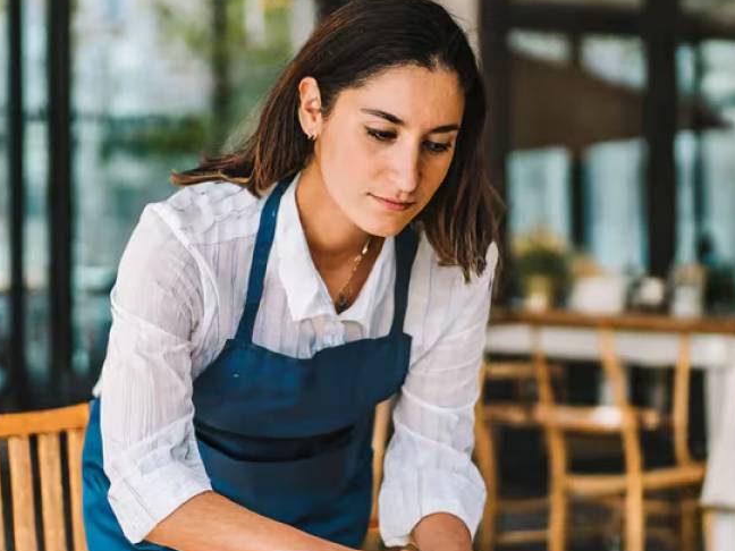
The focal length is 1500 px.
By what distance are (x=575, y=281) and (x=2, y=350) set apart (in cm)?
248

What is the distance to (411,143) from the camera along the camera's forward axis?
160 cm

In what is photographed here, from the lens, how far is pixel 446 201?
6.02 feet

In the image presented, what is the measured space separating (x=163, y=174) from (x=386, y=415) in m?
3.53

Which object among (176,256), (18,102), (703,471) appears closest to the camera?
(176,256)

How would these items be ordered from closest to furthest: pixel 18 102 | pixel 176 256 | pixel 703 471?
pixel 176 256
pixel 703 471
pixel 18 102

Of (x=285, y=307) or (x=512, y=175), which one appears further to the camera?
(x=512, y=175)

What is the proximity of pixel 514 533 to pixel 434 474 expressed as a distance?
3.30 metres

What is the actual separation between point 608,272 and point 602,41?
1.10 m

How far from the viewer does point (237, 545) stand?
5.05 feet

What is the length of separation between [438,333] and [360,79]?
0.35m

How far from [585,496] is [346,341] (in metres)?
3.48

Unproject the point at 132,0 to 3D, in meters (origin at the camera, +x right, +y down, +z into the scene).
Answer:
(-0.98, -1.14, 6.31)

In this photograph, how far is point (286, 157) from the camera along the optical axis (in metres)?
1.80

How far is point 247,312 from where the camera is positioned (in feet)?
5.68

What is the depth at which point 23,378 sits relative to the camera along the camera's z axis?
6244 millimetres

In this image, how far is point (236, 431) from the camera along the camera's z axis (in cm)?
181

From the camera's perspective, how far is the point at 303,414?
1787 mm

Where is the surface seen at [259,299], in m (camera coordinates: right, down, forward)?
(-0.12, 0.03, 1.74)

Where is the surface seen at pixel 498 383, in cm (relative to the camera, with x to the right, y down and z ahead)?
(61, 50, 695)

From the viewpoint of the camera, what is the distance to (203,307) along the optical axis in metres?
1.67

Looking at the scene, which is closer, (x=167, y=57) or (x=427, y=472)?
(x=427, y=472)

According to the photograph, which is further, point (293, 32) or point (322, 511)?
point (293, 32)
